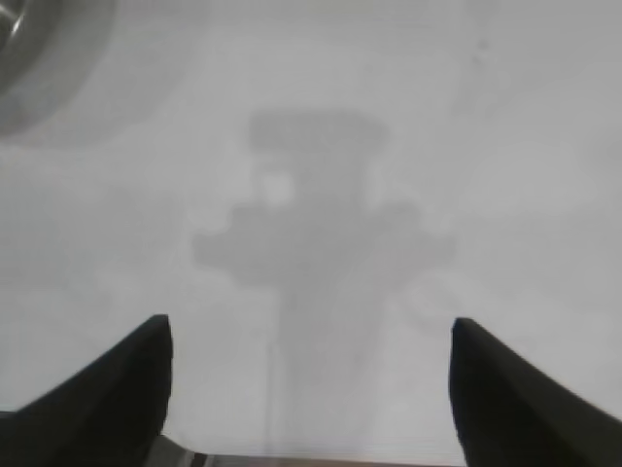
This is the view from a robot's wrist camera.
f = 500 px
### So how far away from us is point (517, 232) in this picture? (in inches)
~13.6 inches.

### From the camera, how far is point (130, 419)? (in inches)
~3.8 inches.

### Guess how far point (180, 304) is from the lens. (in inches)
~13.7 inches.

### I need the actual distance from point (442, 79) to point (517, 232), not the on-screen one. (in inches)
~4.6 inches.

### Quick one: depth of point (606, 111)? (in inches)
~13.4 inches.

